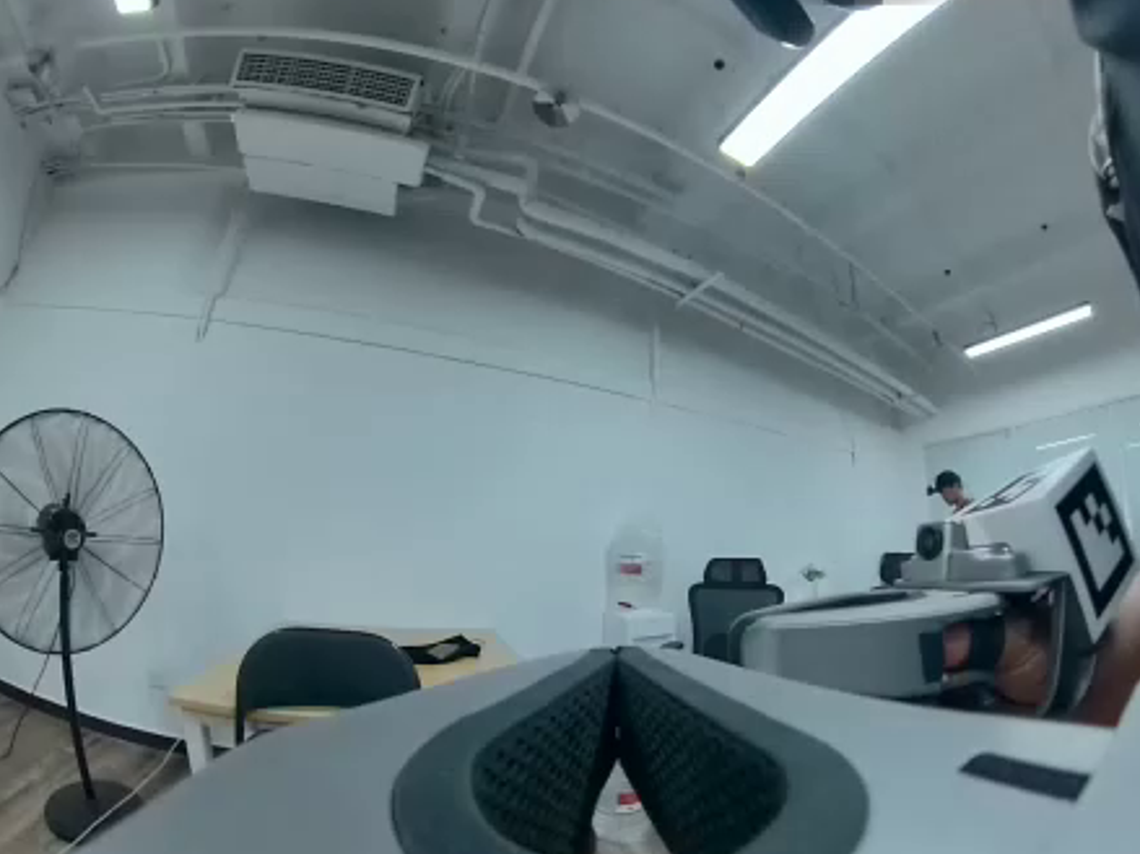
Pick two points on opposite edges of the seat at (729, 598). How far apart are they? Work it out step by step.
True size ~ 59.9 cm
Endpoints: (693, 639), (762, 564)
Apparent size = sqrt((762 - 693)**2 + (639 - 564)**2) = 102 px
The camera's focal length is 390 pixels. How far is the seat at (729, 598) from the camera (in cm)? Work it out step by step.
Distance = focal length * true size / apparent size = 390 * 59.9 / 102 = 229.0 cm
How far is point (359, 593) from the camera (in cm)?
166.7
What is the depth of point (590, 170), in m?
2.016
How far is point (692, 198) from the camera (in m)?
2.639
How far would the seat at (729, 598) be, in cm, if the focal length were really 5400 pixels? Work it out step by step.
Distance = focal length * true size / apparent size = 5400 * 59.9 / 102 = 3171.2 cm
